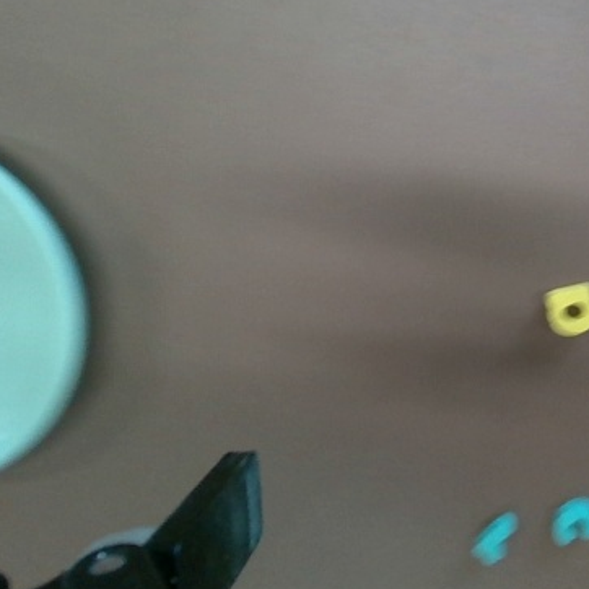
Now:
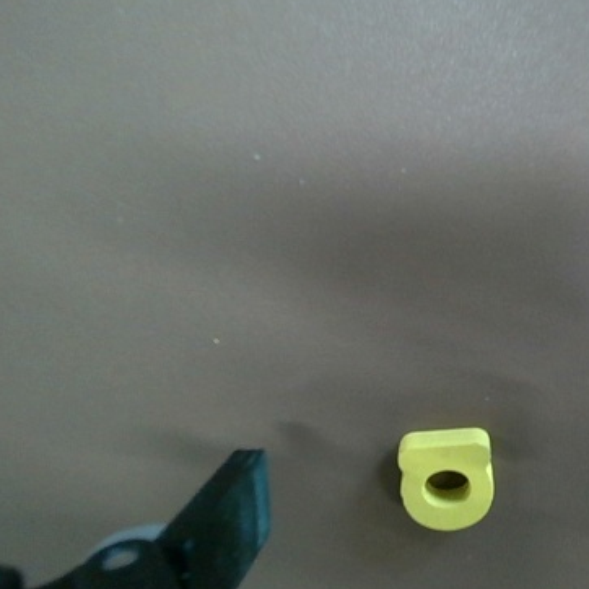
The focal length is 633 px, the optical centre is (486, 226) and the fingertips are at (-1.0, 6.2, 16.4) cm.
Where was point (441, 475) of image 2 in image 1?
[570, 307]
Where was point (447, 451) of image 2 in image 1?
[572, 295]
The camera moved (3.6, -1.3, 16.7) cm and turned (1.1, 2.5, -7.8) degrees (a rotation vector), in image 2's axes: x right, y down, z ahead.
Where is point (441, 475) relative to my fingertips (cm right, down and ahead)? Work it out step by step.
Same point in image 1: (570, 307)
Lens distortion: small
Corrected for the turn = (570, 307) rotated by (-1.1, -2.5, 7.8) degrees = (530, 328)
Shift in y = 328 - 475 = -147 px
Pixels from centre = 328 - 226 = 102 px
Depth = (focal length × move down - pixels from centre × move ahead) / shift = (633 × (-1.3) - 102 × 16.7) / (-147) = (-822.9 - 1703.4) / (-147) = -2526.3 / (-147) = 17.2 cm
Right of the camera = (x - centre x) × depth / focal length = (441 - 486) × 17.2 / 633 = -1.2 cm
Down from the camera = (y - centre y) × depth / focal length = (475 - 226) × 17.2 / 633 = 6.8 cm
From the fingertips = (right, down, depth) - fingertips = (-1.2, 6.8, 17.2) - (-1.0, 6.2, 16.4) = (-0.2, 0.6, 0.8) cm
Would closing now pinch that exact spot? maybe
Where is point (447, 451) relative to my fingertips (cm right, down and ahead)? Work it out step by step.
Same point in image 1: (572, 295)
Lens distortion: small
Corrected for the turn = (572, 295) rotated by (-1.1, -2.5, 7.8) degrees = (533, 316)
Shift in y = 316 - 451 = -135 px
Pixels from centre = 316 - 226 = 90 px
Depth = (focal length × move down - pixels from centre × move ahead) / shift = (633 × (-1.3) - 90 × 16.7) / (-135) = (-822.9 - 1503) / (-135) = -2325.9 / (-135) = 17.2 cm
Right of the camera = (x - centre x) × depth / focal length = (447 - 486) × 17.2 / 633 = -1.1 cm
Down from the camera = (y - centre y) × depth / focal length = (451 - 226) × 17.2 / 633 = 6.1 cm
From the fingertips = (right, down, depth) - fingertips = (-1.1, 6.1, 17.2) - (-1.0, 6.2, 16.4) = (-0.1, -0.1, 0.8) cm
Would closing now pinch that exact spot? maybe
